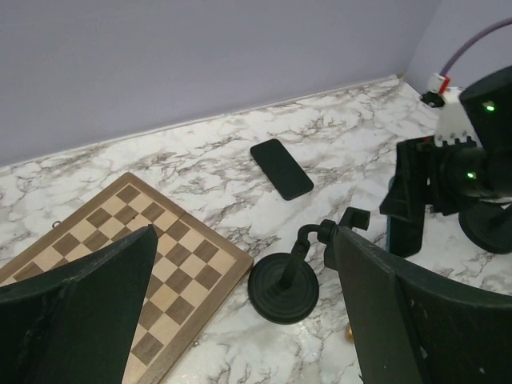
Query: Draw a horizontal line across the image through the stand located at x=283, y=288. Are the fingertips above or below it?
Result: In the image, the fingertips are above the stand located at x=283, y=288.
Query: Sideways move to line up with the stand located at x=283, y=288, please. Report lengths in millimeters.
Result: Approximately 45mm right.
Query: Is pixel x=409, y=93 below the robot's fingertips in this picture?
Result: No.
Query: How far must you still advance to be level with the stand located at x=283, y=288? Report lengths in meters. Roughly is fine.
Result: Still 0.12m.
